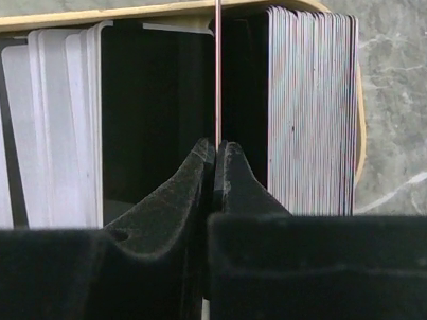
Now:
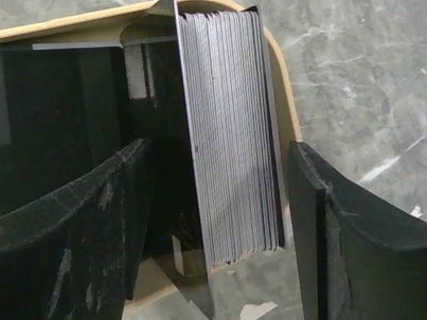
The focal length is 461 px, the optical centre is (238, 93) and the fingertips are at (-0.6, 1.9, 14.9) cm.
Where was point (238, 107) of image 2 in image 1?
[323, 101]
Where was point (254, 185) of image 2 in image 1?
[331, 165]
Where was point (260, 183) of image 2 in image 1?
[336, 164]
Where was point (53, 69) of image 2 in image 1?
[157, 47]
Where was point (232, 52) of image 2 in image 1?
[324, 52]
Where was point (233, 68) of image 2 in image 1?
[323, 66]
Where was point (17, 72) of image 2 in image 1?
[128, 47]
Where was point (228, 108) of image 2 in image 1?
[313, 101]
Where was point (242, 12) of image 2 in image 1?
[335, 11]
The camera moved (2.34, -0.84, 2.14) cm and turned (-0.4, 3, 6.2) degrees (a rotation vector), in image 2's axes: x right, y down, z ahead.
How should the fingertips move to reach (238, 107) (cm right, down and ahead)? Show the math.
Same point in image 1: (323, 101)
Lens distortion: small
Corrected for the turn = (323, 101) rotated by (0.4, -3, -6.2) degrees = (298, 90)
Shift in x = 298 − 238 = 60 px
Pixels from centre = 298 − 238 = 60 px
Depth = (focal length × move right − pixels from centre × move ahead) / shift = (461 × 2.34 − 60 × 2.14) / 60 = (1078.74 − 128.4) / 60 = 950.34 / 60 = 15.8 cm
Right of the camera = (x − centre x) × depth / focal length = (238 − 238) × 15.8 / 461 = 0.0 cm
Down from the camera = (y − centre y) × depth / focal length = (107 − 93) × 15.8 / 461 = 0.5 cm
Offset = (right, down, depth) − fingertips = (0.0, 0.5, 15.8) − (-0.6, 1.9, 14.9) = (0.6, -1.4, 0.9) cm
Between the fingers? no
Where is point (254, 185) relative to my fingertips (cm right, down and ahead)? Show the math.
Same point in image 1: (331, 165)
Lens distortion: small
Corrected for the turn = (331, 165) rotated by (0.4, -3, -6.2) degrees = (313, 152)
Shift in x = 313 − 254 = 59 px
Pixels from centre = 313 − 238 = 75 px
Depth = (focal length × move right − pixels from centre × move ahead) / shift = (461 × 2.34 − 75 × 2.14) / 59 = (1078.74 − 160.5) / 59 = 918.24 / 59 = 15.6 cm
Right of the camera = (x − centre x) × depth / focal length = (254 − 238) × 15.6 / 461 = 0.5 cm
Down from the camera = (y − centre y) × depth / focal length = (185 − 93) × 15.6 / 461 = 3.1 cm
Offset = (right, down, depth) − fingertips = (0.5, 3.1, 15.6) − (-0.6, 1.9, 14.9) = (1.1, 1.2, 0.7) cm
Between the fingers? maybe
